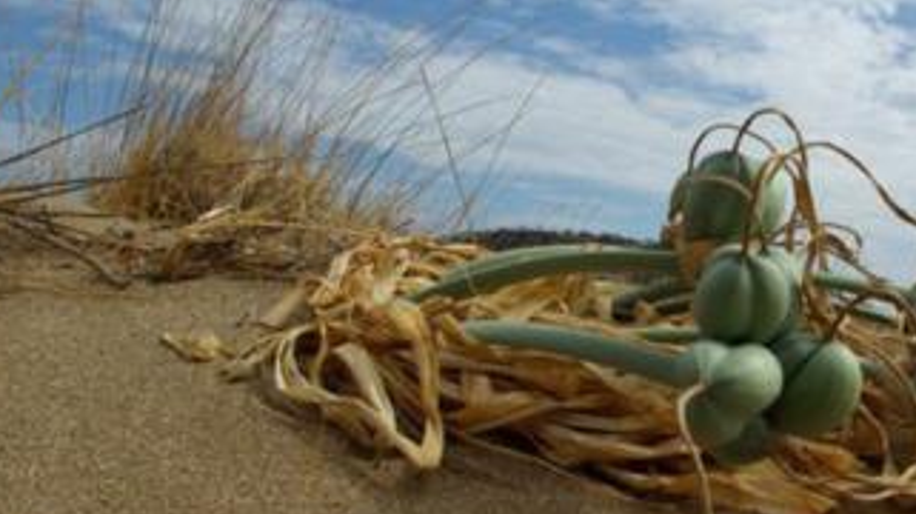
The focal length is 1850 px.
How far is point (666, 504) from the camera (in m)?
0.635
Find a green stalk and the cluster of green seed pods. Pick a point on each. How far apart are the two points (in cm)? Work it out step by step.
Green stalk: at (543, 266), depth ≈ 67.3 cm
Cluster of green seed pods: at (766, 309), depth ≈ 53.5 cm
Gap across the image ≈ 7.3 cm
Depth gap = 67.3 − 53.5 = 13.8 cm
Straight-line distance = √(gap across the image² + depth gap²) = √(7.3² + 13.8²) = 15.6 cm
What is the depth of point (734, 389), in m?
0.522
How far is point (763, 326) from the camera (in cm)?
53.6
